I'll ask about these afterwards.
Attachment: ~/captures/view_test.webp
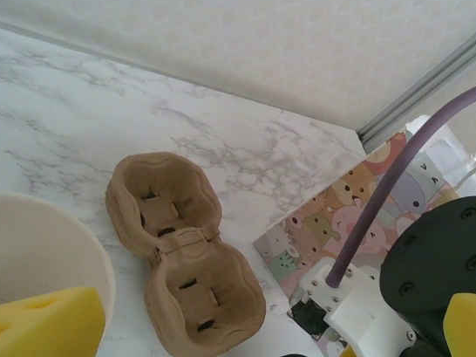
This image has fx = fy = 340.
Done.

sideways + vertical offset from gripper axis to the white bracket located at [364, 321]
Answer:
That's 2.0 in to the right and 3.4 in down.
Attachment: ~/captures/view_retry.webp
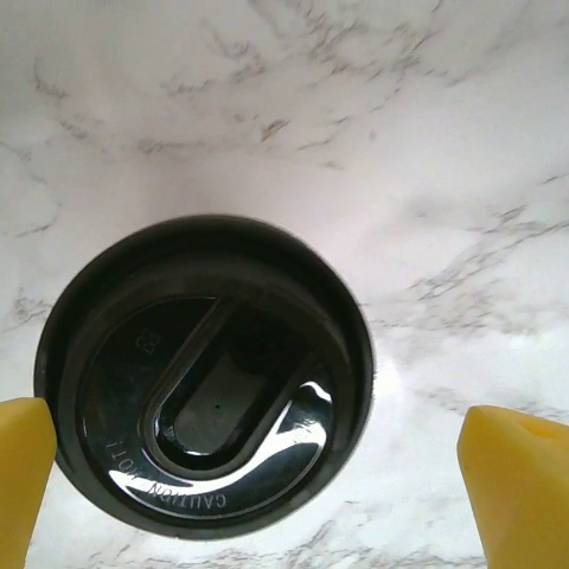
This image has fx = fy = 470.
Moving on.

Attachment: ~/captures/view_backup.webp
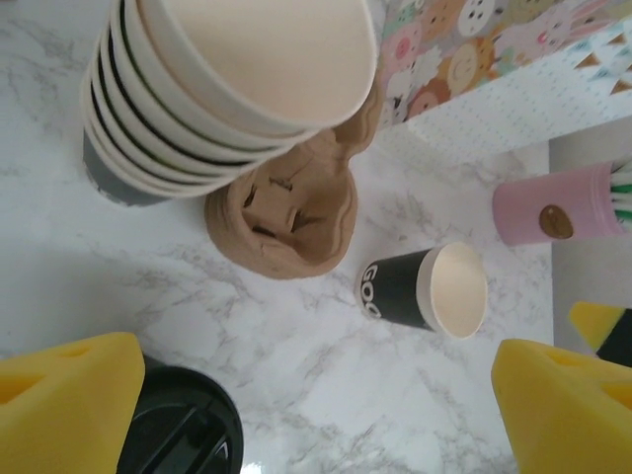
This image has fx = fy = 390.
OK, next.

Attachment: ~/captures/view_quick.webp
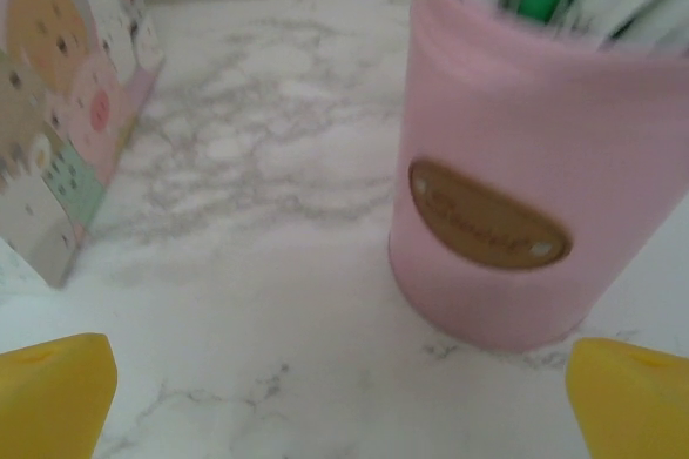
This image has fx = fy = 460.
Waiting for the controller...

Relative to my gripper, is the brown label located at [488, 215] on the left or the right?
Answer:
Pretty sure it's right.
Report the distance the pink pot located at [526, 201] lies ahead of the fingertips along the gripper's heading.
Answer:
Looks like 1.9 in.
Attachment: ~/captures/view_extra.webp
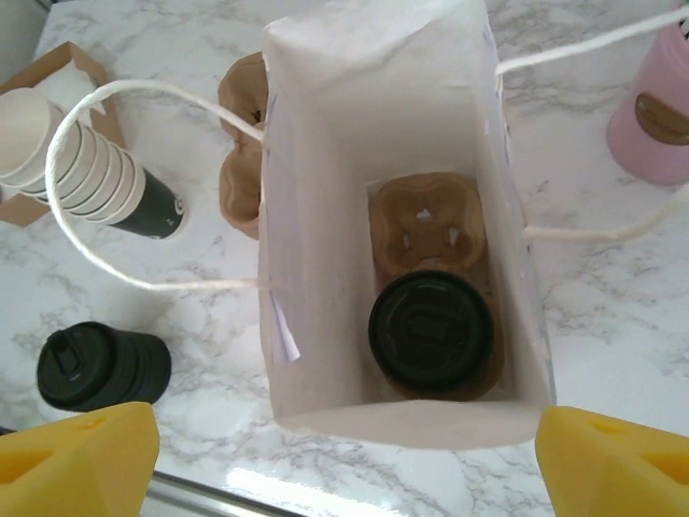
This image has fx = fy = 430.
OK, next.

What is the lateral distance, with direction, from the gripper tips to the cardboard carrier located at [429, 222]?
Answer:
For the cardboard carrier located at [429, 222]: 3.4 in to the right.
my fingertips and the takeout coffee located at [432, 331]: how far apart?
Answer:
Distance is 8.2 in.
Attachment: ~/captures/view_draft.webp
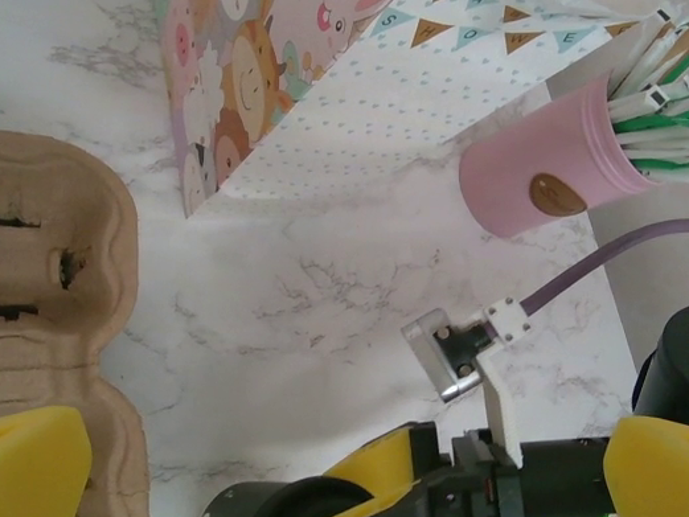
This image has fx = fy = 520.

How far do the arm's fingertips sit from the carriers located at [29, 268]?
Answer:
Distance is 9.3 in.
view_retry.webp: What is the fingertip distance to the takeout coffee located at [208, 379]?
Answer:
0.7 in in a straight line.
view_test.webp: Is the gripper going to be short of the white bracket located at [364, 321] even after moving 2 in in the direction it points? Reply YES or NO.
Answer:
YES
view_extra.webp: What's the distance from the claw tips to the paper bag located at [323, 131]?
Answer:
Roughly 9.9 in.
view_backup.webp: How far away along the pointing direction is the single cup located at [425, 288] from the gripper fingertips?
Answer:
I'd say 7.6 in.
